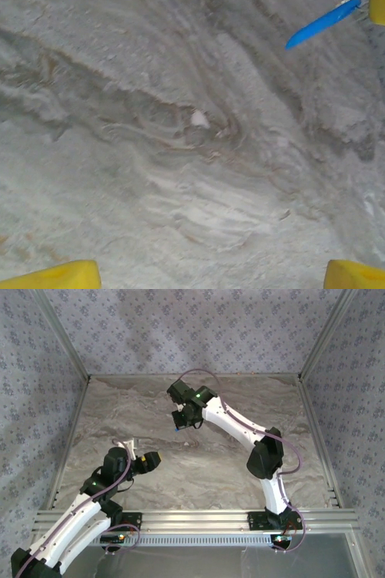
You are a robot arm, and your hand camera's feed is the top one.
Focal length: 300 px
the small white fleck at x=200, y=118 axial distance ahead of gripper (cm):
21.6
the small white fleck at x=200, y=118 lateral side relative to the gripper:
left
